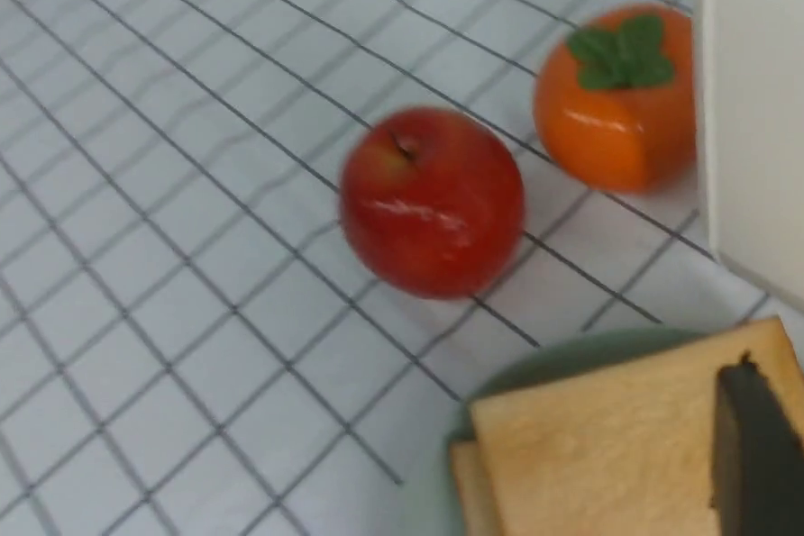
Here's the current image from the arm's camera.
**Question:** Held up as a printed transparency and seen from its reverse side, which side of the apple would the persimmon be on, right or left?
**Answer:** left

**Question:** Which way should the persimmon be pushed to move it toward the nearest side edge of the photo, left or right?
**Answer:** right

